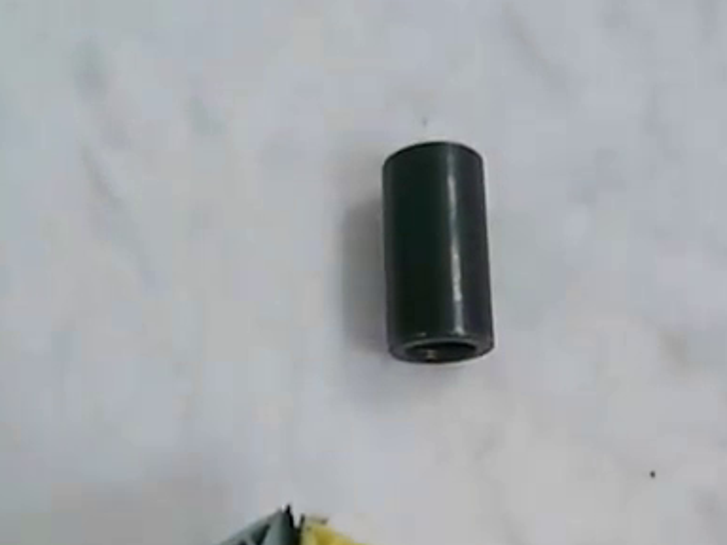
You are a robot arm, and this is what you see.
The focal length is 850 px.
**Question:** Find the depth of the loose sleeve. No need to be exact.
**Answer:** Roughly 0.14 m

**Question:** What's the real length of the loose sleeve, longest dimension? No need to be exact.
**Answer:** Roughly 0.04 m

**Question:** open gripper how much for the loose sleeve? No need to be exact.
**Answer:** Roughly 0.02 m

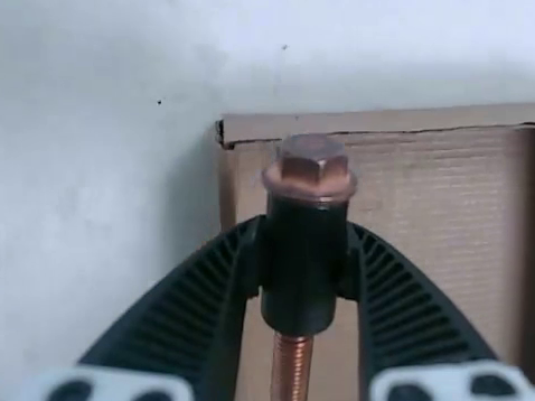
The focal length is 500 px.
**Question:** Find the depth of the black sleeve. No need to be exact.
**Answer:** Roughly 0.12 m

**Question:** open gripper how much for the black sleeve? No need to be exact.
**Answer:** Roughly 0.02 m

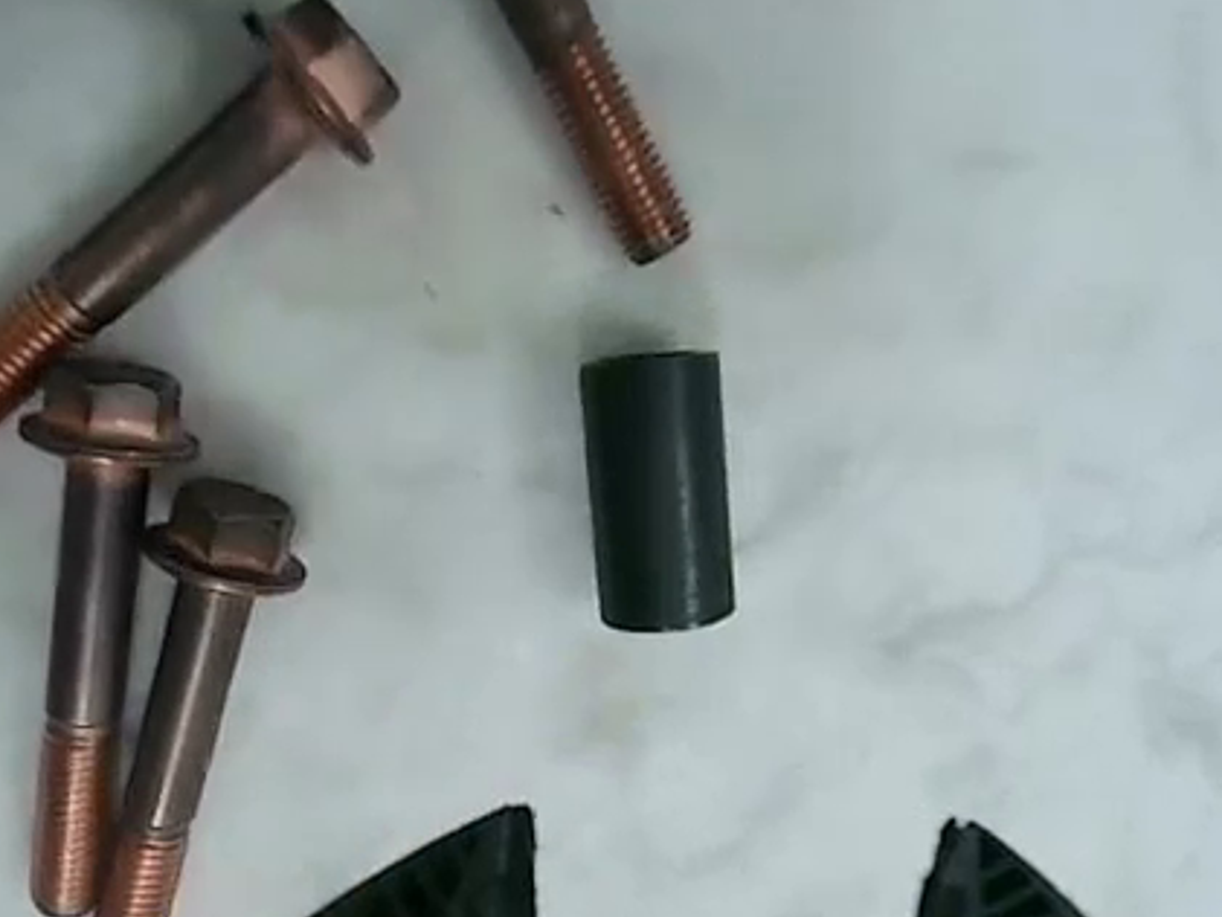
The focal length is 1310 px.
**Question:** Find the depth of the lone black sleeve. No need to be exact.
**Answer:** Roughly 0.16 m

